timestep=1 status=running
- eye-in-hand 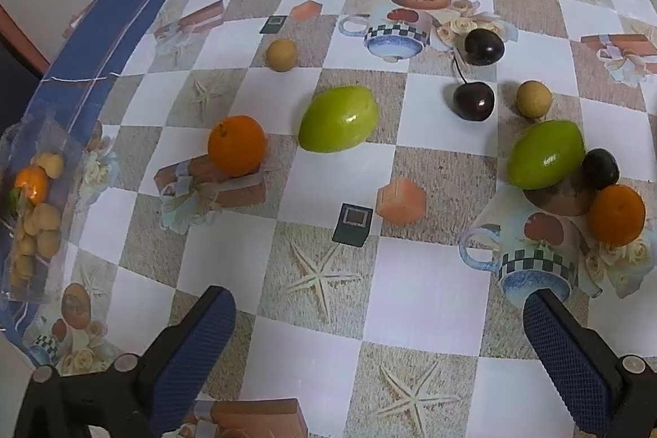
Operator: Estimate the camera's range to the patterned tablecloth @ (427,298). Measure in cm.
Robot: Around 18.6 centimetres.
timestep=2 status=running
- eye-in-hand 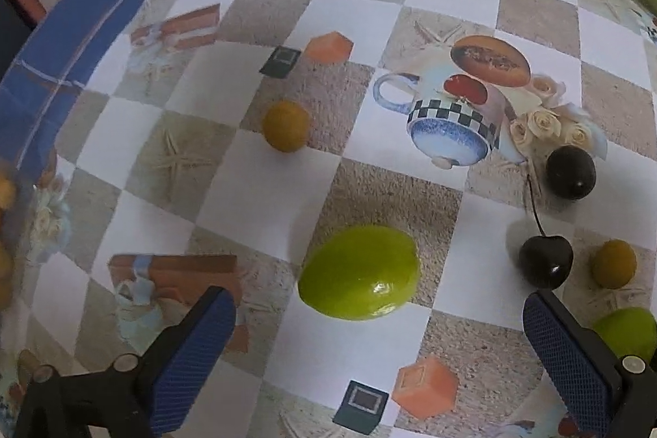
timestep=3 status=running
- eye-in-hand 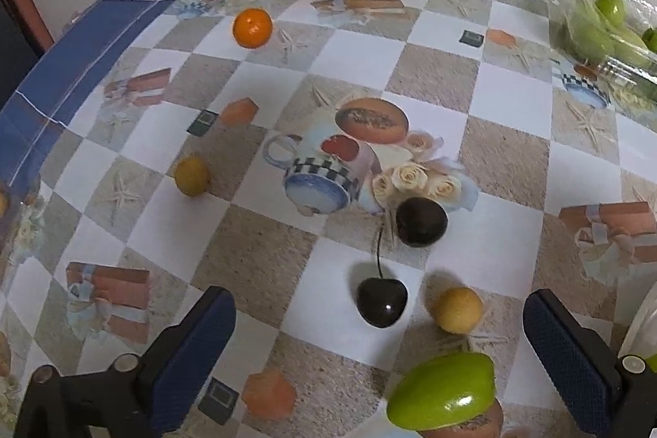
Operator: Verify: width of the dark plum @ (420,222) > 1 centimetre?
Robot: Yes.
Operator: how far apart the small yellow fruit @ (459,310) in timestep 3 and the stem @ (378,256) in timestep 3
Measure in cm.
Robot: Around 5.6 centimetres.
